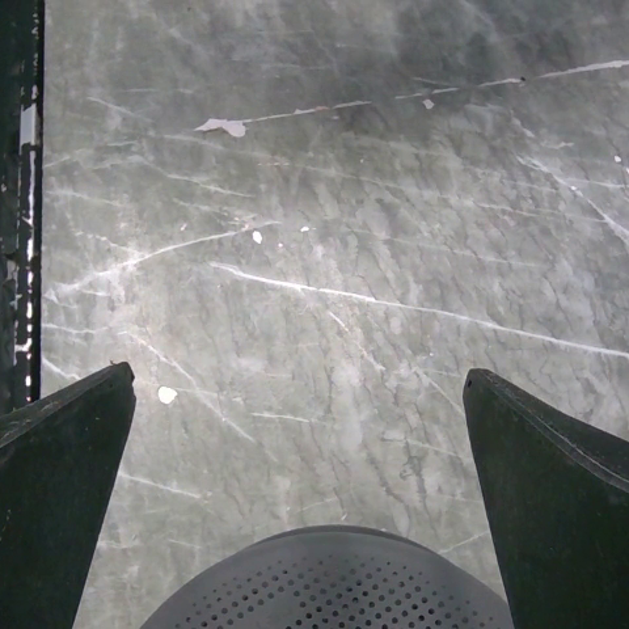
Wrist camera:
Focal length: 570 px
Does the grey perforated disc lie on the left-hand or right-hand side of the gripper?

right

